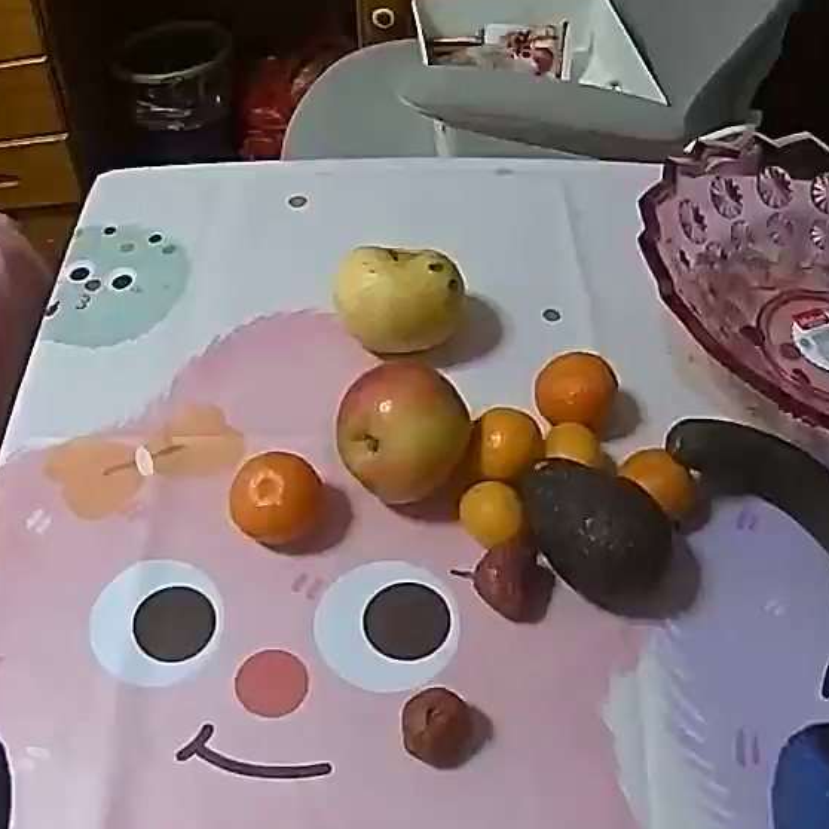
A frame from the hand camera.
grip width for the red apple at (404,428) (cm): 6.9
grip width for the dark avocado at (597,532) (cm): 5.8
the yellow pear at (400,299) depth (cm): 49.5
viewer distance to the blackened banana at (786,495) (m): 0.455
